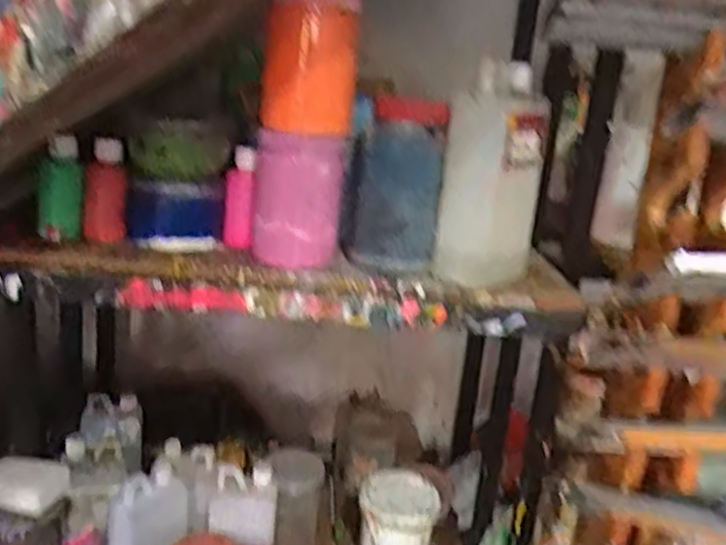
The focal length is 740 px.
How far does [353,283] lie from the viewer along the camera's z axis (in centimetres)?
73.0

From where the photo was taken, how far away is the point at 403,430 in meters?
1.35

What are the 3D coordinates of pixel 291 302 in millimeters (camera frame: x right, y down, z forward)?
(-71, 30, 737)

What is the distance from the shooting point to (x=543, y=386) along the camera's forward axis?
1.03 m

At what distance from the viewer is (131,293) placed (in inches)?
27.80

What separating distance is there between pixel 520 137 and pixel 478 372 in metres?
0.84

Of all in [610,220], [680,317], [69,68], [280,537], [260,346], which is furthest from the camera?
[260,346]

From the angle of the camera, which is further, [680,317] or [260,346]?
[260,346]

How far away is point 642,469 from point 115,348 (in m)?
1.01

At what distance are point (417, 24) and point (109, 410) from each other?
89.4 centimetres

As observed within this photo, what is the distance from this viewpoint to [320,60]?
2.272 ft

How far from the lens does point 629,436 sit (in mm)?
692

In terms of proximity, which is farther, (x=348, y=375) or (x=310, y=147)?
(x=348, y=375)

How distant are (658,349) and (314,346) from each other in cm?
92.5

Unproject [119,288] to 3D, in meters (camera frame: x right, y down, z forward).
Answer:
(-0.229, 0.015, 0.694)

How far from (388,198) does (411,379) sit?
89.8cm

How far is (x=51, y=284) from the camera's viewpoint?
698 millimetres

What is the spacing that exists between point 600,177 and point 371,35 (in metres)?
0.56

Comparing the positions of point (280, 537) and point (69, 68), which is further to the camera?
point (280, 537)

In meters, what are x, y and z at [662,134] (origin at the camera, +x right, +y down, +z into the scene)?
(0.274, -0.126, 0.676)

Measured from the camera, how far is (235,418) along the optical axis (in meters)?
1.57

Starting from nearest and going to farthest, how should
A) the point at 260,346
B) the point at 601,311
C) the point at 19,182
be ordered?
the point at 601,311 < the point at 19,182 < the point at 260,346

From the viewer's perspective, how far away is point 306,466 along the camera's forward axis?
1.18 meters
